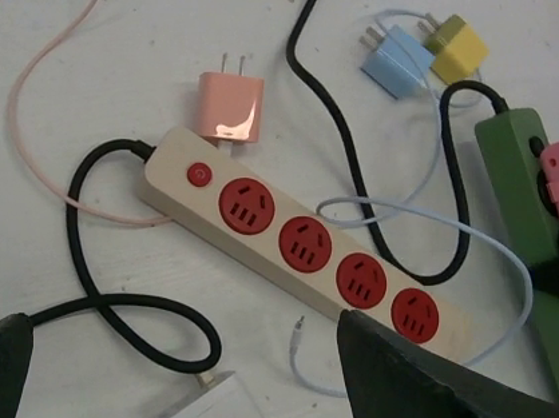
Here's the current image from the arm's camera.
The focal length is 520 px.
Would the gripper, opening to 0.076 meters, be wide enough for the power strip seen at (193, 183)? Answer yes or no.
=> Yes.
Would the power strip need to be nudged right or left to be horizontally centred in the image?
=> Right.
